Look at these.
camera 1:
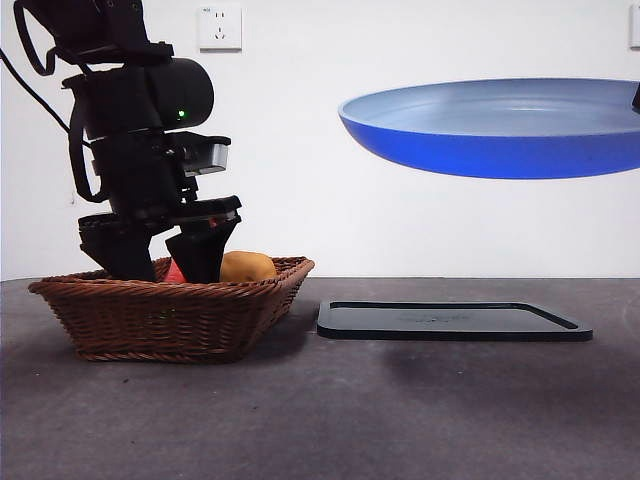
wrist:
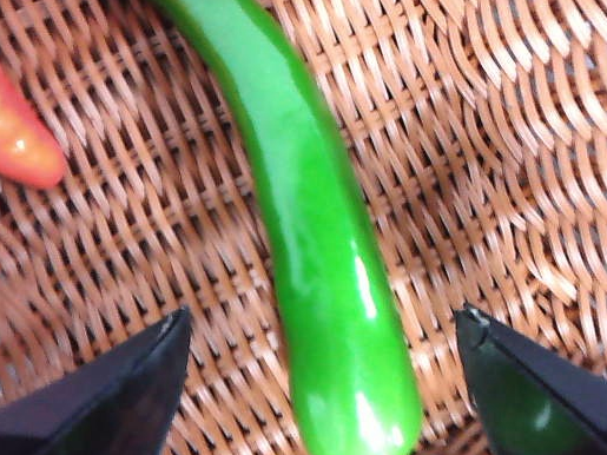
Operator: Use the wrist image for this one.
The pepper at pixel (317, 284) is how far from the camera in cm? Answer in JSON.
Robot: {"estimate_cm": 12.7}
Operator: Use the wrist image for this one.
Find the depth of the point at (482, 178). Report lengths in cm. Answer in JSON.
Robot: {"estimate_cm": 15.6}
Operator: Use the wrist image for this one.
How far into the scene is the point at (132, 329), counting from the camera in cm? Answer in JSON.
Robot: {"estimate_cm": 15.6}
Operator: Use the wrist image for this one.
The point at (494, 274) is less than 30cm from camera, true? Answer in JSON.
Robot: {"estimate": true}
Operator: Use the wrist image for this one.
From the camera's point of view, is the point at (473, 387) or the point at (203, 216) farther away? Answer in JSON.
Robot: {"estimate": "point at (203, 216)"}
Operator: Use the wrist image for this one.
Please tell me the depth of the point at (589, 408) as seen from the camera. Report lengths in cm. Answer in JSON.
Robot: {"estimate_cm": 8.2}
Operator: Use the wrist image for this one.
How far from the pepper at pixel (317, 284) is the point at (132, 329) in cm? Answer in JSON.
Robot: {"estimate_cm": 6.2}
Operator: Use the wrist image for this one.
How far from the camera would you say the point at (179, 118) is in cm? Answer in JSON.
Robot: {"estimate_cm": 15.4}
